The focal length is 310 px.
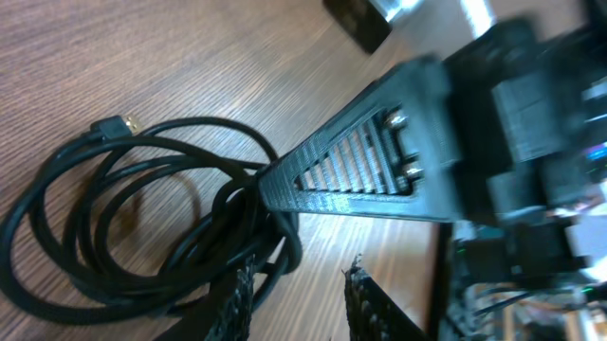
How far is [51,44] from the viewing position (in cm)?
18.4

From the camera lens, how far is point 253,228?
5.54 inches

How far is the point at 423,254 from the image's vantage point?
17.39 inches

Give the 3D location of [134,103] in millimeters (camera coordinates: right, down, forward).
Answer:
(-116, -46, 209)

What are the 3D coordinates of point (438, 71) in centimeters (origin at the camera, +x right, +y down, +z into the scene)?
(5.2, -3.9, 11.8)

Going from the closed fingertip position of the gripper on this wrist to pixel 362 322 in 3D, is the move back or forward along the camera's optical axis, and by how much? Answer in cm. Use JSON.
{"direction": "back", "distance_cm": 2.0}

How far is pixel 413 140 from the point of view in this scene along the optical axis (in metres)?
0.120

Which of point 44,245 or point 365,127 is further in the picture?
point 44,245

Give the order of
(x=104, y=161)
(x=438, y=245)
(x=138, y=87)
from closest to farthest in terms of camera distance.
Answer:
(x=104, y=161) < (x=138, y=87) < (x=438, y=245)

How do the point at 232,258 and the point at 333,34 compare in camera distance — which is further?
the point at 333,34

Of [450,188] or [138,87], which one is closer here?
[450,188]

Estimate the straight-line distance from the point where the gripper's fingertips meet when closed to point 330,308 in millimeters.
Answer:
213

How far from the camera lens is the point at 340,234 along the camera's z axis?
0.324 meters

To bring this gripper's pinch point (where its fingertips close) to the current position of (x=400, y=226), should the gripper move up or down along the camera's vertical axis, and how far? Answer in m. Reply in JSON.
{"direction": "down", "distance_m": 0.042}

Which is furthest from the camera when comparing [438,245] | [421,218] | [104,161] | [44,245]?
[438,245]

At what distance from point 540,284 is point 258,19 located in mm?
444

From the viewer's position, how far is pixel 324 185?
12.8 cm

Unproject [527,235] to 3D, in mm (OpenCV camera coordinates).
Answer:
(275, 79, 375)

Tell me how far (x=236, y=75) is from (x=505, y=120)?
9.21 inches

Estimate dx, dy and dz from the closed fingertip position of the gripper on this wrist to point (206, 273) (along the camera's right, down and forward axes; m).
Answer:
(-0.040, 0.009, 0.034)

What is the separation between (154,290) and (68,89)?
0.450 feet

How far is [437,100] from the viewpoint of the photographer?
0.117m

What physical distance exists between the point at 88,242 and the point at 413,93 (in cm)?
17.7

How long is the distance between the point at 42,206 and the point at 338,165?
0.496ft

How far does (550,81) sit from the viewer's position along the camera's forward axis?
0.101 metres

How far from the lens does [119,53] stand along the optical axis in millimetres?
211

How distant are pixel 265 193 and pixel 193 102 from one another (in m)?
0.146
